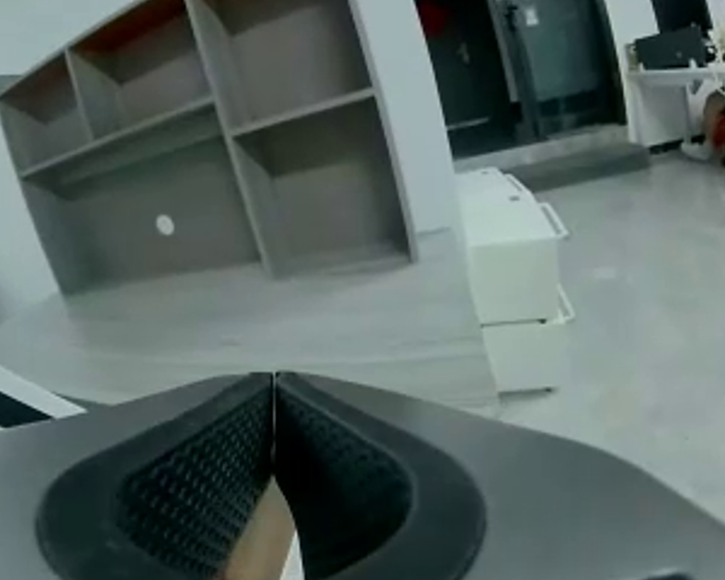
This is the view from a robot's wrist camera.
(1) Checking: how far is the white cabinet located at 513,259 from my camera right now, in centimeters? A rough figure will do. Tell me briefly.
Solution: That's 99 centimeters.
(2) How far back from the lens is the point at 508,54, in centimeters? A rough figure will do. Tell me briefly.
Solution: Its depth is about 266 centimeters.
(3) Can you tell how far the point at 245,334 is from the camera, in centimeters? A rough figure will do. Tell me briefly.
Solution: 51 centimeters or so.
